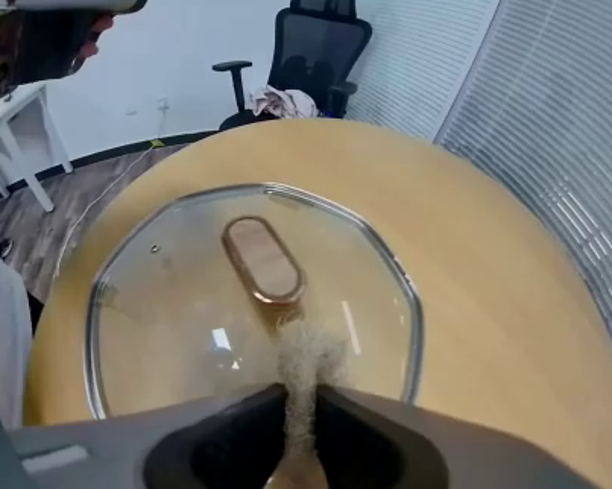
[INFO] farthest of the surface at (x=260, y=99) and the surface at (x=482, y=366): surface at (x=260, y=99)
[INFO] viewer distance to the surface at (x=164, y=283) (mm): 187
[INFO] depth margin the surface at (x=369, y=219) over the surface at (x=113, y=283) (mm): 128
